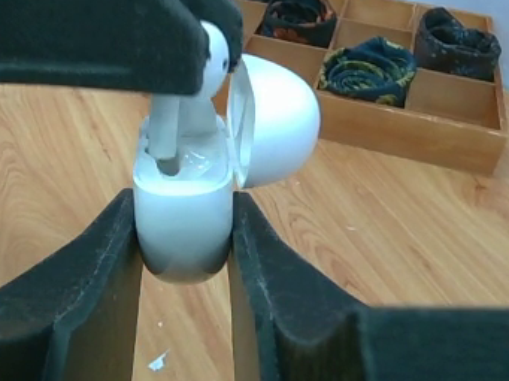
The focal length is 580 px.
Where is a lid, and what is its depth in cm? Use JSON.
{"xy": [270, 106], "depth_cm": 11.3}
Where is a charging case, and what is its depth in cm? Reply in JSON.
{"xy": [267, 136], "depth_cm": 11.2}
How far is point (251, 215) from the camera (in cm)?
12.5
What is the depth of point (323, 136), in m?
0.56
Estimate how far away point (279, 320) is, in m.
0.07
